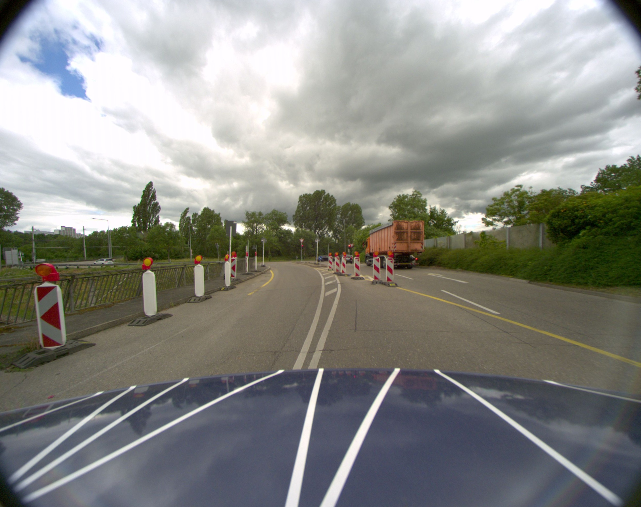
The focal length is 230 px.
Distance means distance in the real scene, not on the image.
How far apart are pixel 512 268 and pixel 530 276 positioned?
1288 mm

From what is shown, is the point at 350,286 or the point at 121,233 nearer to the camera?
the point at 350,286

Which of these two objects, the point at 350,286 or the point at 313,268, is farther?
the point at 313,268

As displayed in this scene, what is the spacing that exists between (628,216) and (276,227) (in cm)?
6889

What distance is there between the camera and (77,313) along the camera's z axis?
980 inches

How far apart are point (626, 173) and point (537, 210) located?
27.0m

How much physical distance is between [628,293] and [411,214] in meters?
44.2

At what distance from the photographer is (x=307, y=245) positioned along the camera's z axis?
73.7 m

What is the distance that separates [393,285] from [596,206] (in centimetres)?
837

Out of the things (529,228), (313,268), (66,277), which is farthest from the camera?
(66,277)

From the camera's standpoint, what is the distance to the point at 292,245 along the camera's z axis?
7038 centimetres

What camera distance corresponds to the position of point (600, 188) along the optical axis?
84.8 feet

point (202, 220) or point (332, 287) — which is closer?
point (332, 287)

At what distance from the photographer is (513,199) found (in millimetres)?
12930

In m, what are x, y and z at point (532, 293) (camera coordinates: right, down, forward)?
(7.78, 1.39, 8.29)

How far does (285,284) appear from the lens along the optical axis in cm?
1189

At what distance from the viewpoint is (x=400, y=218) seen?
4564 cm

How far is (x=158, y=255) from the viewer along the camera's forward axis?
211 feet

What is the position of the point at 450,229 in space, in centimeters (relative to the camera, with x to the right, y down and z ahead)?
(2612, -533, 4573)

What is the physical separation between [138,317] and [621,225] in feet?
48.5

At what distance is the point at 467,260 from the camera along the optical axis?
1421cm

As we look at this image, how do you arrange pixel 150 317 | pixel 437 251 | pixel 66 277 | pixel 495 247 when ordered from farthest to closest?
pixel 66 277
pixel 437 251
pixel 495 247
pixel 150 317

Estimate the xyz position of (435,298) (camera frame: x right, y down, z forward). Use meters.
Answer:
(4.09, 1.51, 8.12)
